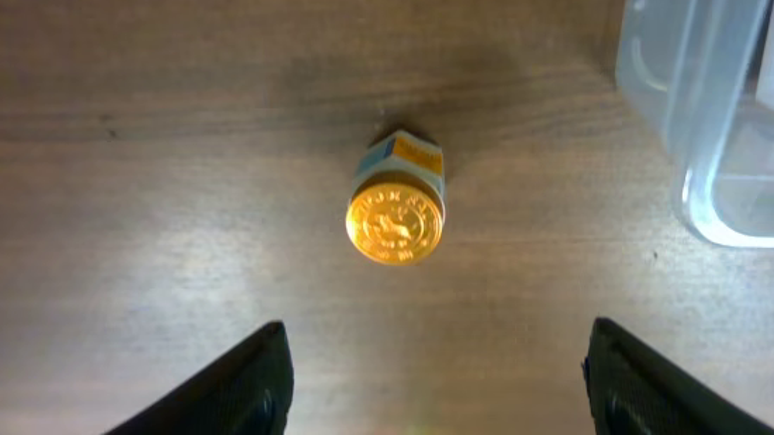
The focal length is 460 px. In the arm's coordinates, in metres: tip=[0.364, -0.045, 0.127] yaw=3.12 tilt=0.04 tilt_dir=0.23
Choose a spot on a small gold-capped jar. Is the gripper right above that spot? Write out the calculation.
Small gold-capped jar: at (396, 207)
Going straight down, the gripper lands at: (454, 121)
Error right in the picture ≈ -0.022 m
Error up in the picture ≈ -0.017 m
Picture right, in the arm's axes = (cos(yaw), sin(yaw)) = (cos(3.12), sin(3.12)) = (-1.000, 0.022)
Picture up, in the arm's axes = (-sin(yaw), cos(yaw)) = (-0.022, -1.000)
Move = error right × picture right + error up × picture up = -0.022 × (-1.000, 0.022) + (-0.017) × (-0.022, -1.000) = (0.022, 0.017) m
Target = tip + move = (0.364, -0.045) + (0.022, 0.017) = (0.386, -0.028) m
Length of the move = √(0.022² + 0.017²) = 0.028 m
Lined up (within 0.02 m)? 0.028 ≥ 0.02, so no
